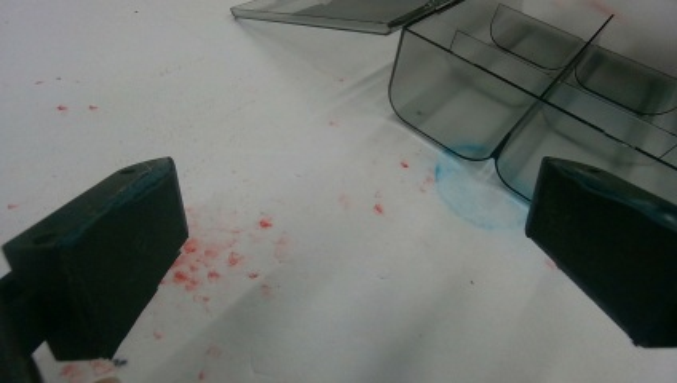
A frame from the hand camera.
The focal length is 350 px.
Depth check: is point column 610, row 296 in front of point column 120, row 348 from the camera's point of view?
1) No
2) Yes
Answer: 2
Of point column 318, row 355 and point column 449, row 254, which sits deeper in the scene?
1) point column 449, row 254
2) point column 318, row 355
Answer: 1
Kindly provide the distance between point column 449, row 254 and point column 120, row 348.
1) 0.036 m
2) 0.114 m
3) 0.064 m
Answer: 2
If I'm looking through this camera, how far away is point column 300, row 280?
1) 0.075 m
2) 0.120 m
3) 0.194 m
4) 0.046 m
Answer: 2
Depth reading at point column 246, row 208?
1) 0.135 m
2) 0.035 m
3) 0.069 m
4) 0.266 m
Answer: 1
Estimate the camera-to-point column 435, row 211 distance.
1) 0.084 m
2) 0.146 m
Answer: 2
